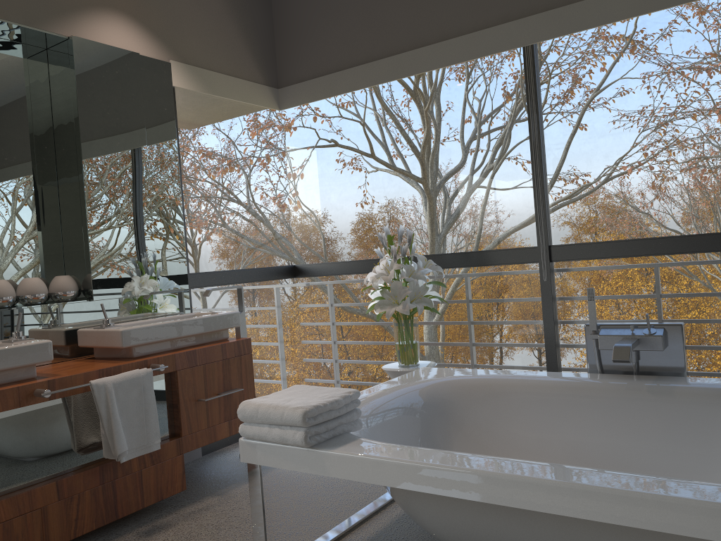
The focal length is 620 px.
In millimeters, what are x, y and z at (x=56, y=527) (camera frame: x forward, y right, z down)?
(2451, -1193, 1035)

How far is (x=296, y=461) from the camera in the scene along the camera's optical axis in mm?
2009

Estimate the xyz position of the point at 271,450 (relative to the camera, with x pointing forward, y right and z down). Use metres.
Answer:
(2.07, -0.30, 0.62)

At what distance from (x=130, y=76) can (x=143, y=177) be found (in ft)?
1.80

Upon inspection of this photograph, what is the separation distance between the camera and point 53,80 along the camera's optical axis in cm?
323

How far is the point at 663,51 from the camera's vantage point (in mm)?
4827

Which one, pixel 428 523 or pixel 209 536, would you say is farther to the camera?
pixel 209 536

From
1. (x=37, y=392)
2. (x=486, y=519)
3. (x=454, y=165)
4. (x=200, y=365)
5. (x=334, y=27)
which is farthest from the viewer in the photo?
(x=454, y=165)

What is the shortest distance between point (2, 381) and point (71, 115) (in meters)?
1.41

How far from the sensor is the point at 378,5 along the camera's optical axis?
3.94 metres

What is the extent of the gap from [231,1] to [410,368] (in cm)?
265

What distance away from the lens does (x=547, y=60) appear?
5493mm

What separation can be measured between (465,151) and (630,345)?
15275mm

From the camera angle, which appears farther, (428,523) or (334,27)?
(334,27)

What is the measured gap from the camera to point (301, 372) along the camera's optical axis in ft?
130

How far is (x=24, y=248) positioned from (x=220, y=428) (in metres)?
1.32

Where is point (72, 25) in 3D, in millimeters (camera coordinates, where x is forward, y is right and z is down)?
(3155, -1453, -1208)

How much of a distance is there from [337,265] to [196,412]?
1539 millimetres

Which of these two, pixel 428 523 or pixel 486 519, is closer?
pixel 486 519

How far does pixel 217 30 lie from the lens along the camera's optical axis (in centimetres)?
397

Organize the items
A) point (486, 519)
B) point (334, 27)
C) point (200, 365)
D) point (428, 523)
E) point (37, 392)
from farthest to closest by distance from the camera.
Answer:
1. point (334, 27)
2. point (200, 365)
3. point (37, 392)
4. point (428, 523)
5. point (486, 519)

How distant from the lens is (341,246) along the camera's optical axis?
6.75 metres

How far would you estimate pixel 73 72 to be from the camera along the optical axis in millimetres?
3124
